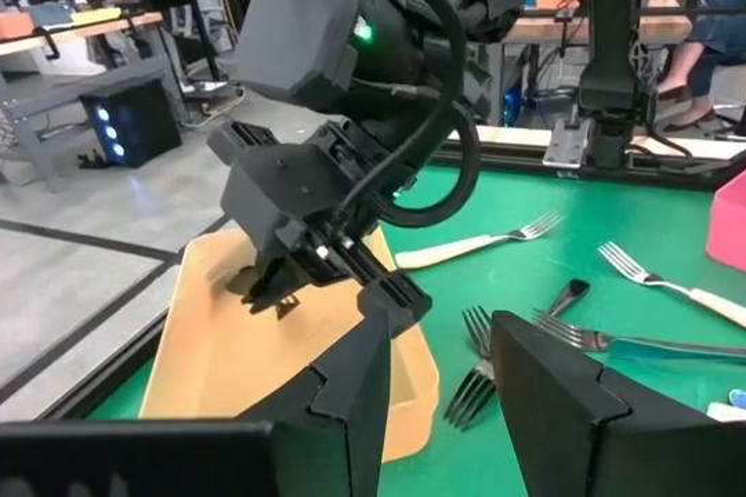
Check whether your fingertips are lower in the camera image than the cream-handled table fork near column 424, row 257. Yes
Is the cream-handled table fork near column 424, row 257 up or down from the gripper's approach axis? Down
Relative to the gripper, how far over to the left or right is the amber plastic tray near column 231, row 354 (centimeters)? Left: 16.1 centimeters
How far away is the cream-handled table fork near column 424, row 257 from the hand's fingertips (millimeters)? ~378 millimeters
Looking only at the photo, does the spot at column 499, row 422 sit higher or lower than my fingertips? Lower
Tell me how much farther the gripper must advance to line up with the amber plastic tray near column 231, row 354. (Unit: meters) ~0.246 meters
